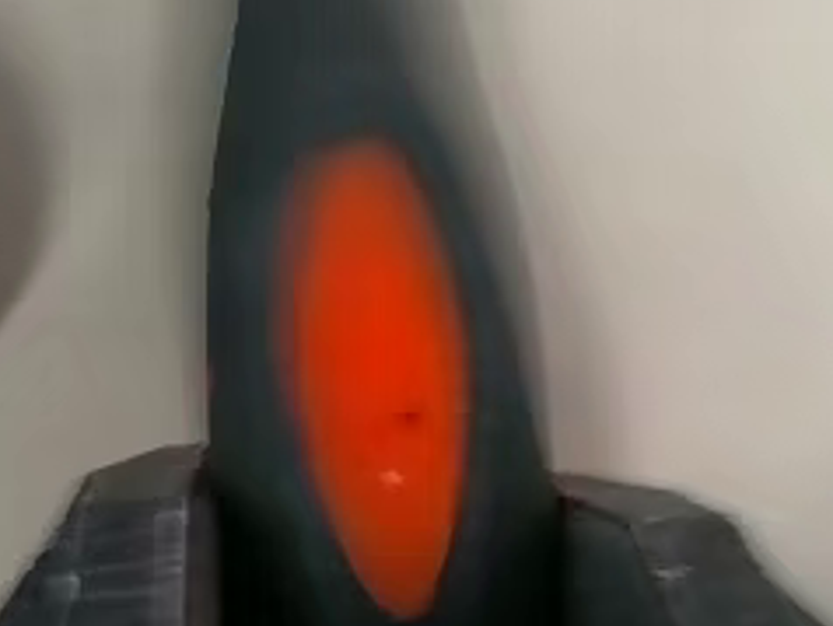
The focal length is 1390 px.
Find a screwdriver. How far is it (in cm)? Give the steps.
Pixel: (383, 494)
Edges: (207, 284), (492, 257)
Apparent size = √((492 - 207)² + (284 - 257)²) = 286 px
True size ≈ 2.1 cm
Distance from the camera = focal length · true size / apparent size = 1390 · 2.1 / 286 = 10.2 cm
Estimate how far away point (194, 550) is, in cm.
8.9
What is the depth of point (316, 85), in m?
0.107
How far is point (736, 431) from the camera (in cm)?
11.1
